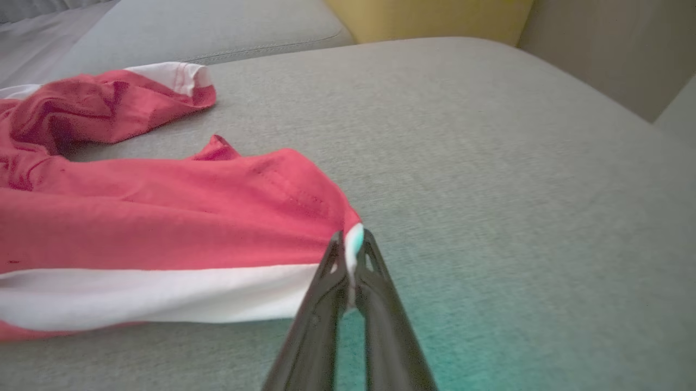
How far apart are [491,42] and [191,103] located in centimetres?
35.7

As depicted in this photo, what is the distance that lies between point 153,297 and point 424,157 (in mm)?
162

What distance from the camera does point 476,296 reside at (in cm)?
12.1

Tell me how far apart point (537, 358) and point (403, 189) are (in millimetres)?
101

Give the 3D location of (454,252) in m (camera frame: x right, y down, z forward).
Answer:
(0.053, 0.017, 0.135)

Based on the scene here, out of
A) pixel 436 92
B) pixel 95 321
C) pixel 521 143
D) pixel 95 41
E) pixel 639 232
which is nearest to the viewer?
pixel 95 321

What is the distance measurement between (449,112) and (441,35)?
1.168ft

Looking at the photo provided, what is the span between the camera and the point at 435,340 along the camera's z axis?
11.2 centimetres

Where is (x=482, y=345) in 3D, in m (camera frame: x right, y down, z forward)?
(0.055, 0.053, 0.110)

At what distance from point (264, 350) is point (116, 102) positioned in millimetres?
207

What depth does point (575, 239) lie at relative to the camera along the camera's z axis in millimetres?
139

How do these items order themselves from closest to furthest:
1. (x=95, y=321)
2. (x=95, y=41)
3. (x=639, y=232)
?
(x=95, y=321)
(x=639, y=232)
(x=95, y=41)

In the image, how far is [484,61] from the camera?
11.15 inches

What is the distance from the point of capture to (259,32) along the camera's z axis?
17.86 inches

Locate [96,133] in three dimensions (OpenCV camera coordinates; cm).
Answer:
(-17.8, -6.0, 18.3)

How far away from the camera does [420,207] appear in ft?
0.50

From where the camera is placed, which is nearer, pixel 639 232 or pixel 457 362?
pixel 457 362

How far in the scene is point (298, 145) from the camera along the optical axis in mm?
182

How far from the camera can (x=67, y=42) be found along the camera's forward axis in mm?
1607

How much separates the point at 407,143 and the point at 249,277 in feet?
0.44

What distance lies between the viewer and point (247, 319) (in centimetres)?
10.5

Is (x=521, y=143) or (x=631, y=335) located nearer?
(x=631, y=335)

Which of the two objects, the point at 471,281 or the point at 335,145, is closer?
the point at 471,281
